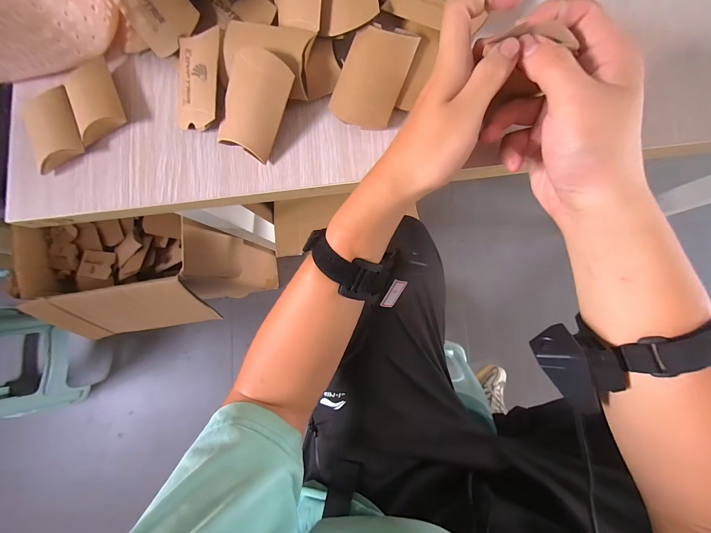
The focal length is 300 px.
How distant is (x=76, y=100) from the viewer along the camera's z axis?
0.30 meters

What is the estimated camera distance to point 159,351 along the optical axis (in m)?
1.10

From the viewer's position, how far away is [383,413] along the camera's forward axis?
0.38 metres

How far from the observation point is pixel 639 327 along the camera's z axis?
20.2cm

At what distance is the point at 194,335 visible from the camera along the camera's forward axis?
1.10 metres

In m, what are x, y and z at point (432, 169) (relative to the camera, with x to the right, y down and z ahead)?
(0.052, -0.065, 0.201)

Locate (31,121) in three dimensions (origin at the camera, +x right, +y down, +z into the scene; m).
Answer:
(-0.331, -0.148, 0.306)

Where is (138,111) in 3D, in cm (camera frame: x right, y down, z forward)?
(-21.9, -15.6, 30.2)

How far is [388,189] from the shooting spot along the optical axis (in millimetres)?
215

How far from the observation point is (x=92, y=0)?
0.896 ft

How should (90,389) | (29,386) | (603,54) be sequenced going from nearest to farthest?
(603,54) < (90,389) < (29,386)

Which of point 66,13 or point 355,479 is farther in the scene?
point 355,479

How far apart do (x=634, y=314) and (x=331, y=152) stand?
26.2 cm

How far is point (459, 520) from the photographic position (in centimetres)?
32.9

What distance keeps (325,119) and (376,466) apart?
1.301ft

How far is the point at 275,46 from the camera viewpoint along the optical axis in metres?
0.26

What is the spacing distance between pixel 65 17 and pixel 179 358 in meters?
1.11

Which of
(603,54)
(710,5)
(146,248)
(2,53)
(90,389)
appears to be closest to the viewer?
(603,54)

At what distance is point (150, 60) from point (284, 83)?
16.7 centimetres

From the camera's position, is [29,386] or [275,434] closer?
[275,434]

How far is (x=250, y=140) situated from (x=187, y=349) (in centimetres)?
107.9

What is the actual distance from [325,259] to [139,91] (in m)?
0.27

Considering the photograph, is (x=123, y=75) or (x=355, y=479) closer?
(x=123, y=75)
